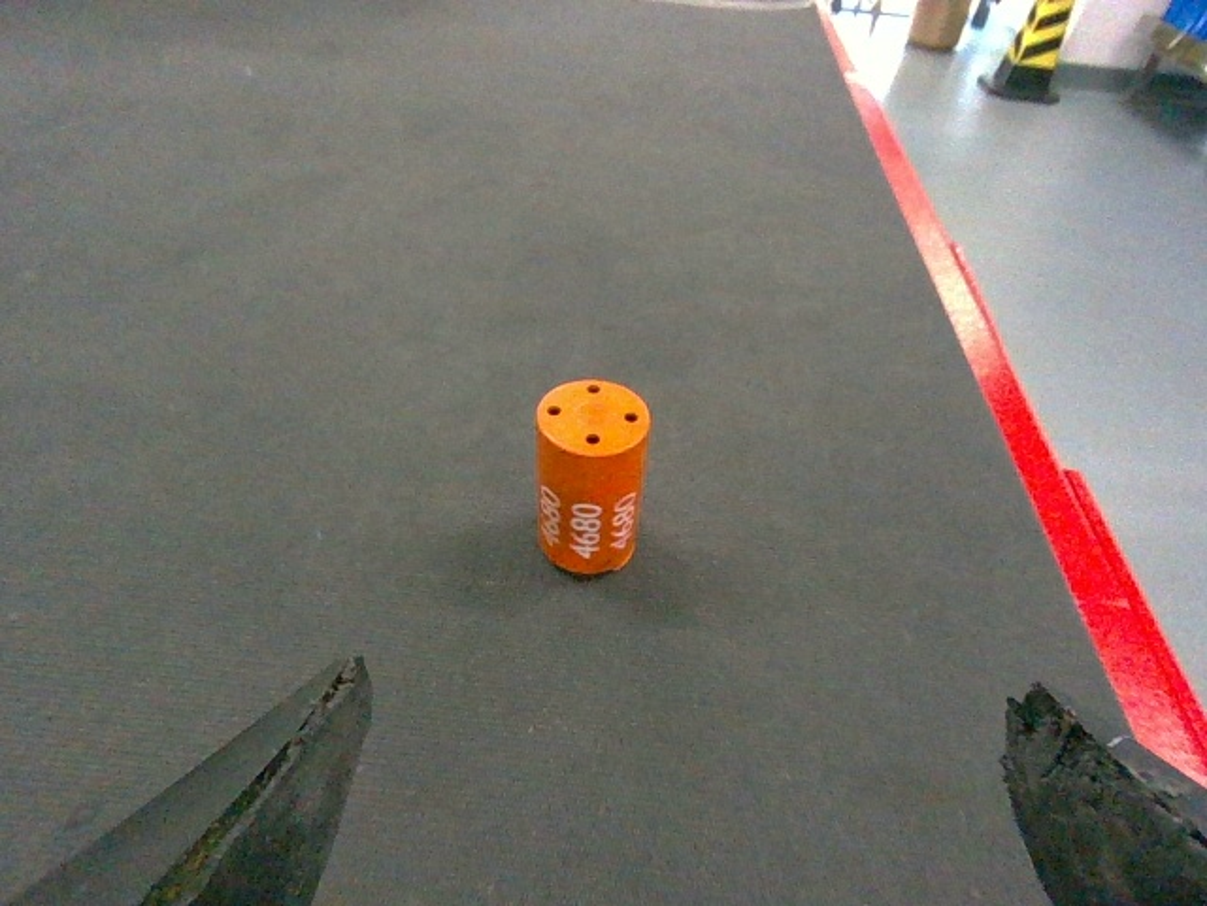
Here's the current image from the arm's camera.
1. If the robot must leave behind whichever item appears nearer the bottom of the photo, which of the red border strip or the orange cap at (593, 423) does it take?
the orange cap
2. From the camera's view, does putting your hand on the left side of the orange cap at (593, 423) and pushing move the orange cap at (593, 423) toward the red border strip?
yes
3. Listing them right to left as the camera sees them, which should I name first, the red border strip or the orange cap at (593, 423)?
the red border strip
